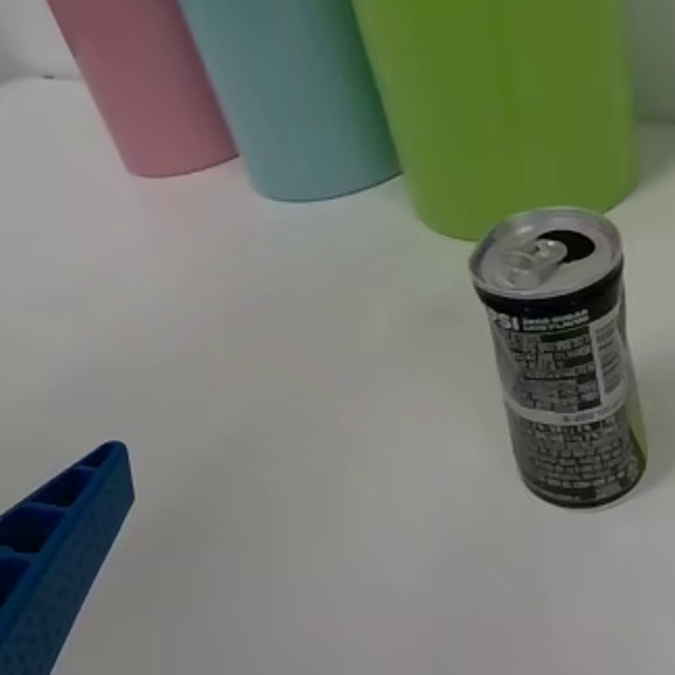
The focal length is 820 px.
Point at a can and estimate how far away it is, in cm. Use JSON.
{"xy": [555, 356], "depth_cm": 26.7}
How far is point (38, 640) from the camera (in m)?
0.102
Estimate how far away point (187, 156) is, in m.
0.661
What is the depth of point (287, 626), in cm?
29.1
